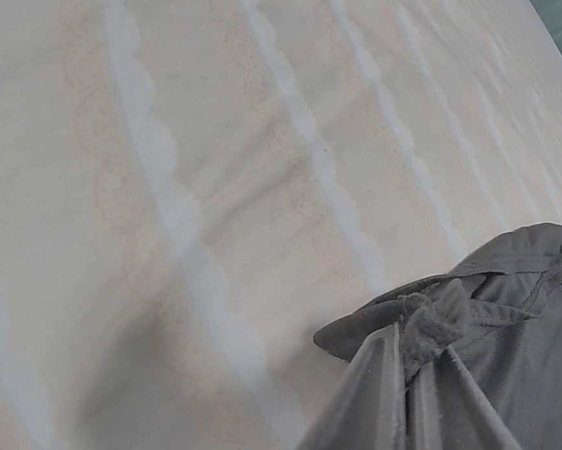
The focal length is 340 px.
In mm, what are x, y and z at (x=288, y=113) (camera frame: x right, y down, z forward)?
(2, -57, 171)

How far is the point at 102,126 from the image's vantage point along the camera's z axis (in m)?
0.130

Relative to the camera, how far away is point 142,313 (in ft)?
0.400

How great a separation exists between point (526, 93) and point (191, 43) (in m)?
0.481

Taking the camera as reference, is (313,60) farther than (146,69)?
Yes

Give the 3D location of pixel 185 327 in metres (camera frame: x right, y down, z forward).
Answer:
(-0.035, 0.037, 0.127)

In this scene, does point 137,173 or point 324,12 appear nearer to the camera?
point 137,173

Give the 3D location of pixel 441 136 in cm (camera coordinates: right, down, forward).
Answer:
(12.2, -6.8, 23.3)

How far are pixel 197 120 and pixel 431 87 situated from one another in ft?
0.656

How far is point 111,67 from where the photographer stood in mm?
136

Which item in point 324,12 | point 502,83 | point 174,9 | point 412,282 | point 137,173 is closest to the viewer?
point 137,173

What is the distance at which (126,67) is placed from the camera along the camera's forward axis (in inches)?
5.45

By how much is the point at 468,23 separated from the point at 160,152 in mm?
419

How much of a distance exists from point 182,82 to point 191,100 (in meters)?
0.010

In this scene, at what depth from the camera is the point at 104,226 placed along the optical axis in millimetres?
124

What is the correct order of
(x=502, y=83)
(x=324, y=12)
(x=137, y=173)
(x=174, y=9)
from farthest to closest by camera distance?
(x=502, y=83) > (x=324, y=12) > (x=174, y=9) > (x=137, y=173)

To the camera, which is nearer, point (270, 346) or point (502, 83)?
point (270, 346)

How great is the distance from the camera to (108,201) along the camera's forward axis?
126 millimetres

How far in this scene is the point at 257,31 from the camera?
0.175 m

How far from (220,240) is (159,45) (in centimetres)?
9.3

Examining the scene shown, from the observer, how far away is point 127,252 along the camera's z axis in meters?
0.125

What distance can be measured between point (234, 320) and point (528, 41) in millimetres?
826

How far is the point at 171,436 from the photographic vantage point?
114mm
